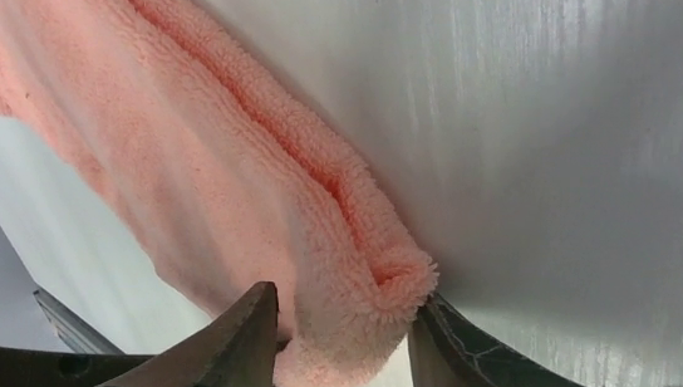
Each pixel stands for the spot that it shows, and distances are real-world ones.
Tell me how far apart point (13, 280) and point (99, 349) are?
0.232 meters

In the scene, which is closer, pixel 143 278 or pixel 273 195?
pixel 273 195

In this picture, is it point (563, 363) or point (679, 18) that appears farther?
point (563, 363)

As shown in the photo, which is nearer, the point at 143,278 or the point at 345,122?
the point at 345,122

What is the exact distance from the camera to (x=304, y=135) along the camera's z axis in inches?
5.53

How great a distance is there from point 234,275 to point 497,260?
9.5 cm

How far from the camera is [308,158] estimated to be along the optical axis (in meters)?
0.140

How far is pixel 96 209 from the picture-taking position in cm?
32.0

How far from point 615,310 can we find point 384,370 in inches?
3.59

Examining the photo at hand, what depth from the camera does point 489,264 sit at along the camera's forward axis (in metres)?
0.125

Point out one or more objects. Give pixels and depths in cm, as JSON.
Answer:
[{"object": "towel", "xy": [193, 152], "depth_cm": 16.5}]

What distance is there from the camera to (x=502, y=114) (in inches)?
4.13

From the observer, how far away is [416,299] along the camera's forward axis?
130 mm

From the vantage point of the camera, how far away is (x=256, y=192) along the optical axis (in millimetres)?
149

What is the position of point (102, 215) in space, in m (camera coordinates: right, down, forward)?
(-0.140, 0.013, 0.318)

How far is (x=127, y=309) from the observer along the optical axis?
15.38 inches

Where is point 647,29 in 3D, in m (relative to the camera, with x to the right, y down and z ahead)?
(0.046, -0.024, 0.082)

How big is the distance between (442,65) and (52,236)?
0.425m
